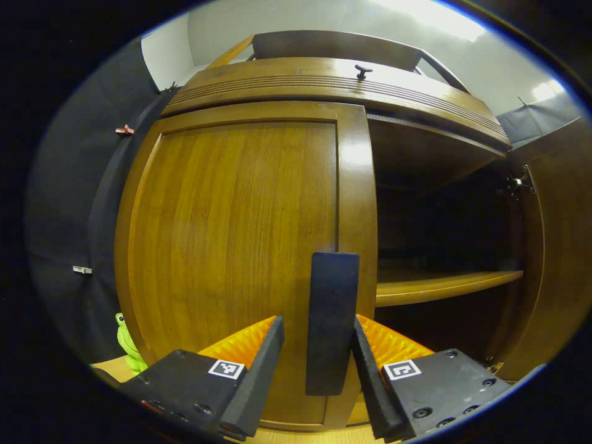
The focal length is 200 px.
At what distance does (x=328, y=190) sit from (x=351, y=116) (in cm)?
9.5

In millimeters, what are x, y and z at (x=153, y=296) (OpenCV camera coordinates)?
(-146, 83, 147)

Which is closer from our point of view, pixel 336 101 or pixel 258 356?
pixel 258 356

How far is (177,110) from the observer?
7.35 inches

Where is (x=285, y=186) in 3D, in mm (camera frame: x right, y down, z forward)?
(-9, -33, 157)

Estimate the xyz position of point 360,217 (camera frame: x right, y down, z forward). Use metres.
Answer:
(0.050, -0.004, 0.147)

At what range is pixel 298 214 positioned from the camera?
0.15 meters

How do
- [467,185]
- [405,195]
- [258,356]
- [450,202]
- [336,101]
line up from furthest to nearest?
[405,195] > [450,202] > [467,185] > [336,101] > [258,356]

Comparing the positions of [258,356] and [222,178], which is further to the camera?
[222,178]

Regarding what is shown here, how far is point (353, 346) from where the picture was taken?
0.10m

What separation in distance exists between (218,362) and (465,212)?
462mm

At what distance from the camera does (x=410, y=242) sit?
46.0 centimetres

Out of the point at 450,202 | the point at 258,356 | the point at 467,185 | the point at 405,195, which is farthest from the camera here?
the point at 405,195

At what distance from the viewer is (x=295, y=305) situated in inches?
5.53

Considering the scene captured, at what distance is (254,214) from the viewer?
156 millimetres

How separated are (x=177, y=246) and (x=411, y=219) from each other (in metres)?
0.52

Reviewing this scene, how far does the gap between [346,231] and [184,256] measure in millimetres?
141

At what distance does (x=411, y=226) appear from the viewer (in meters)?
0.47

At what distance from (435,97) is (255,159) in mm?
271

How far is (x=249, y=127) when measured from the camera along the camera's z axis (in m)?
0.17

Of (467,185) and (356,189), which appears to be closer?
(356,189)

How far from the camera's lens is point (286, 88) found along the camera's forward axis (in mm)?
180

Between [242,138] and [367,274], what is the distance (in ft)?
0.58
